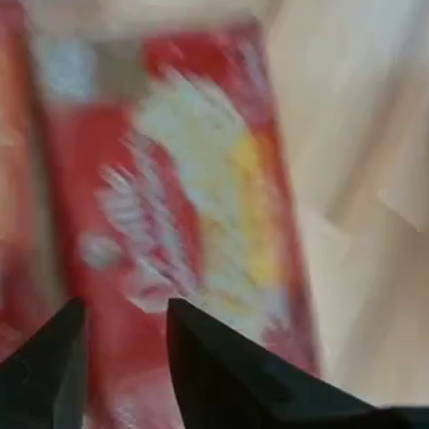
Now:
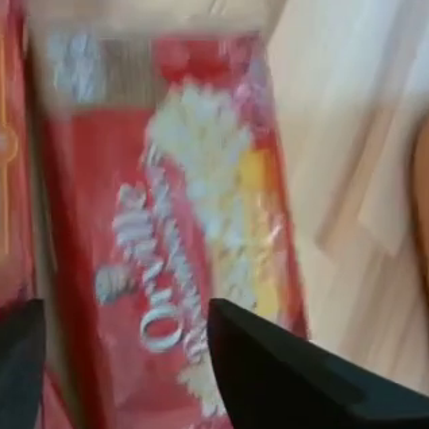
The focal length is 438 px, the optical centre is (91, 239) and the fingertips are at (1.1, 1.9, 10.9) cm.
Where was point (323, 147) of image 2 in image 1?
[334, 127]
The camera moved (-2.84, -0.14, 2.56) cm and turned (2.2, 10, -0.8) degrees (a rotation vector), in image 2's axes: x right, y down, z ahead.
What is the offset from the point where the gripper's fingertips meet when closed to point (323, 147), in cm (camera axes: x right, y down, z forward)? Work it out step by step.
In image 1: (334, 127)
Lens distortion: small
With the camera's turn undone = (334, 127) rotated by (-2.2, -10, 0.8) degrees = (242, 155)
Parallax in x = 242 − 323 = -81 px
Pixels from centre = 242 − 91 = 151 px
Depth = (focal length × move right − pixels from centre × move ahead) ÷ parallax = (438 × (-2.84) − 151 × 2.56) ÷ (-81) = (-1243.92 − 386.56) ÷ (-81) = -1630.48 ÷ (-81) = 20.1 cm
Right of the camera = (x − centre x) × depth ÷ focal length = (323 − 91) × 20.1 ÷ 438 = 10.6 cm
Down from the camera = (y − centre y) × depth ÷ focal length = (147 − 239) × 20.1 ÷ 438 = -4.2 cm
From the fingertips = (right, down, depth) − fingertips = (10.6, -4.2, 20.1) − (1.1, 1.9, 10.9) = (9.5, -6.1, 9.2) cm
Would closing now pinch that exact spot? no
